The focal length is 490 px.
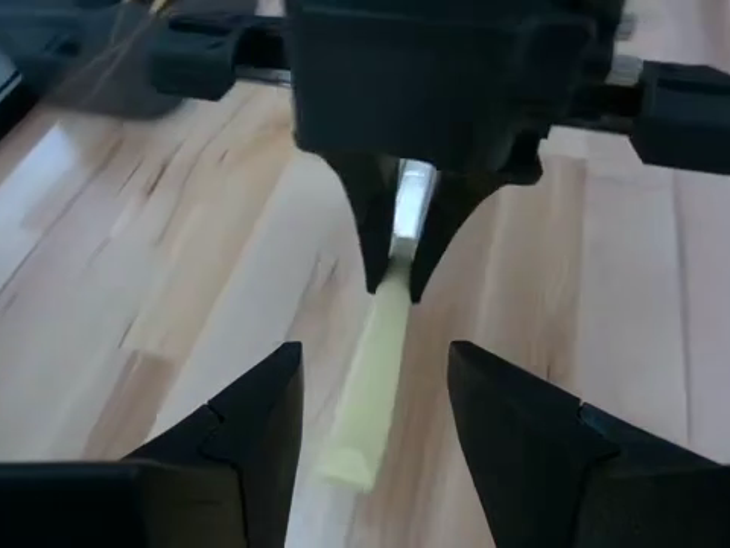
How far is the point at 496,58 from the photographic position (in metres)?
0.09

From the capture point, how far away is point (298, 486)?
7.84 inches

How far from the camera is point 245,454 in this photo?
59 millimetres

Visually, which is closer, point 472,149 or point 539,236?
point 472,149

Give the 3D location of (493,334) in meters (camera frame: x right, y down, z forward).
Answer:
(0.059, 0.028, 0.232)

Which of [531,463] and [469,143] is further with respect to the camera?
[469,143]

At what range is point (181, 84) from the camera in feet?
0.50

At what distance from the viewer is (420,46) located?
0.09 m

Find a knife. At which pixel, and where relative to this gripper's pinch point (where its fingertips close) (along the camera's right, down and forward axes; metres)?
[373, 373], offset (0.000, 0.013, 0.055)

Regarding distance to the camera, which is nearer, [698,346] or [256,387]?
[256,387]

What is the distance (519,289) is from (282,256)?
123 mm

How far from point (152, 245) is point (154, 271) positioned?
0.02 m

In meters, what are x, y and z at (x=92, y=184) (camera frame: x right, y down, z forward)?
(-0.179, -0.058, 0.311)

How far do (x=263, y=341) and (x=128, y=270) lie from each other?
0.10 m

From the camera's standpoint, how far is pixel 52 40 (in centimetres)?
30.0

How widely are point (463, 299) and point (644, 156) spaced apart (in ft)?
0.39

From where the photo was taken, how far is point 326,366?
0.23m

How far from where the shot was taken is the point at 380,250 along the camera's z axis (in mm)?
188
